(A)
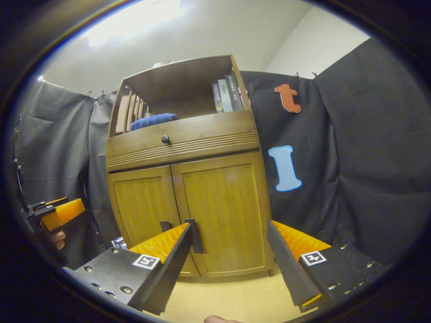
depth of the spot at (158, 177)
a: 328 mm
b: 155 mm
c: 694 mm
a
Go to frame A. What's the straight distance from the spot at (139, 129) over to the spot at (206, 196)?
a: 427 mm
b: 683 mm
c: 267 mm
c
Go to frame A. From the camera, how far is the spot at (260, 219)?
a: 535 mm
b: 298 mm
b
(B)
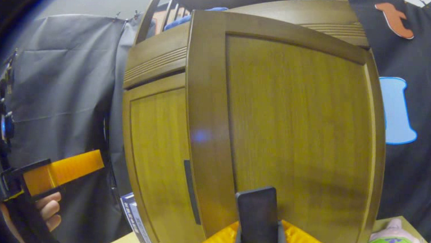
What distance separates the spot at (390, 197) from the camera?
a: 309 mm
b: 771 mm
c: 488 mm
a
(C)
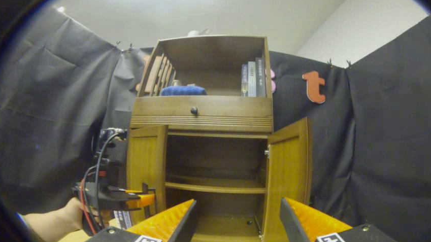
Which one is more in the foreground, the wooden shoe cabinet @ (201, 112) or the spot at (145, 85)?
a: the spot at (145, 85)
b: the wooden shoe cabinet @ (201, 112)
b
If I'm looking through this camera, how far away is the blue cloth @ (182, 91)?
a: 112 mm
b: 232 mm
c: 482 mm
c
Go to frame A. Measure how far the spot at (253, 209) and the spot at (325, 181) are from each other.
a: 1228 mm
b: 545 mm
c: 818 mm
b
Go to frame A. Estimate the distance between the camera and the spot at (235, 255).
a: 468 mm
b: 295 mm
b
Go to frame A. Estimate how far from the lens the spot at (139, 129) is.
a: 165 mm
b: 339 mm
b
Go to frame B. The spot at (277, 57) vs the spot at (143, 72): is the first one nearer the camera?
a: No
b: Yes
b
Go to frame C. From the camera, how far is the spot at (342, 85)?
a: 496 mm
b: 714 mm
b
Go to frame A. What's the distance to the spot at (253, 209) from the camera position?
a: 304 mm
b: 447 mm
a
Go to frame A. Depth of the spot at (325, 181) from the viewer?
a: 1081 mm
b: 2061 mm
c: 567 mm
c
